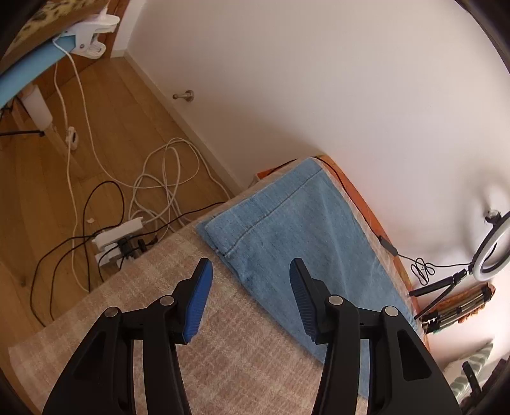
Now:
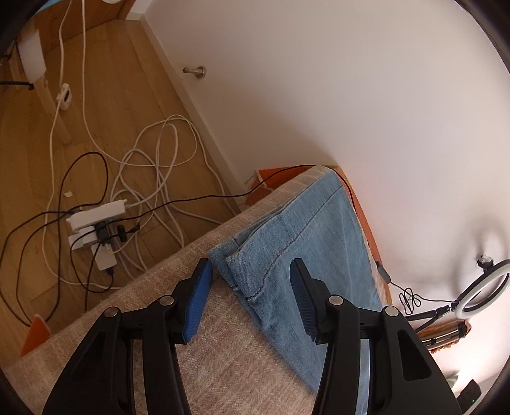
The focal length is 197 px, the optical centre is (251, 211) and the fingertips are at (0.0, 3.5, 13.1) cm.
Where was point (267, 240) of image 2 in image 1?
[240, 215]
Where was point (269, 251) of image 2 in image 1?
[242, 222]
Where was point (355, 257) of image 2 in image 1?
[345, 231]
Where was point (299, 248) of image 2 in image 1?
[274, 221]
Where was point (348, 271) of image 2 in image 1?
[333, 241]
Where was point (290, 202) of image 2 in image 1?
[263, 188]
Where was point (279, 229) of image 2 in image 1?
[252, 207]
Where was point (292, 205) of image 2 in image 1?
[264, 189]
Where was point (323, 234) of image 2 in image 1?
[301, 211]
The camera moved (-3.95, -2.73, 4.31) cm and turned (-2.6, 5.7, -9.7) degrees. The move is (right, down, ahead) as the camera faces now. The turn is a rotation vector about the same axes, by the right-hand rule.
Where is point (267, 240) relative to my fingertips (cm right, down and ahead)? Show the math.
In image 1: (240, 215)
Lens distortion: small
Corrected for the turn = (240, 215) rotated by (2.6, -5.7, 9.7) degrees = (220, 202)
Shift in x = 220 - 267 = -47 px
Pixels from centre = 220 - 251 = -31 px
Depth = (focal length * move right - pixels from centre * move ahead) / shift = (197 * (-3.95) - (-31) * 4.31) / (-47) = (-778.15 - (-133.61)) / (-47) = -644.54 / (-47) = 13.7 cm
Right of the camera = (x - centre x) * depth / focal length = (267 - 251) * 13.7 / 197 = 1.1 cm
Down from the camera = (y - centre y) * depth / focal length = (240 - 211) * 13.7 / 197 = 2.0 cm
Offset = (right, down, depth) - fingertips = (1.1, 2.0, 13.7) - (0.0, 3.5, 13.1) = (1.1, -1.5, 0.6) cm
If I closed now, would that point be between the fingertips? maybe
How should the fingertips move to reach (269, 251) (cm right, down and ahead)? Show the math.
In image 1: (242, 222)
Lens distortion: small
Corrected for the turn = (242, 222) rotated by (2.6, -5.7, 9.7) degrees = (221, 210)
Shift in x = 221 - 269 = -48 px
Pixels from centre = 221 - 251 = -30 px
Depth = (focal length * move right - pixels from centre * move ahead) / shift = (197 * (-3.95) - (-30) * 4.31) / (-48) = (-778.15 - (-129.3)) / (-48) = -648.85 / (-48) = 13.5 cm
Right of the camera = (x - centre x) * depth / focal length = (269 - 251) * 13.5 / 197 = 1.2 cm
Down from the camera = (y - centre y) * depth / focal length = (251 - 211) * 13.5 / 197 = 2.7 cm
Offset = (right, down, depth) - fingertips = (1.2, 2.7, 13.5) - (0.0, 3.5, 13.1) = (1.2, -0.8, 0.4) cm
If I closed now, would that point be between the fingertips? maybe
